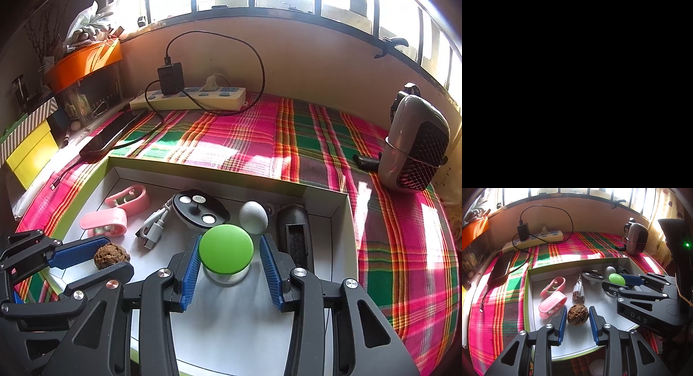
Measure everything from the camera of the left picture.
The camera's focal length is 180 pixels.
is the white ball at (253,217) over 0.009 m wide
Yep

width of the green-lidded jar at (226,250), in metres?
Approx. 0.032 m

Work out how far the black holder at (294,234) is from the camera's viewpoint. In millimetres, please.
Approx. 115 mm

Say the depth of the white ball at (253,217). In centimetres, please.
Approx. 12.6 cm

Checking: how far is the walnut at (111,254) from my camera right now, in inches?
Approx. 4.0 in

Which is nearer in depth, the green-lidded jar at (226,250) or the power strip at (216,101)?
The green-lidded jar

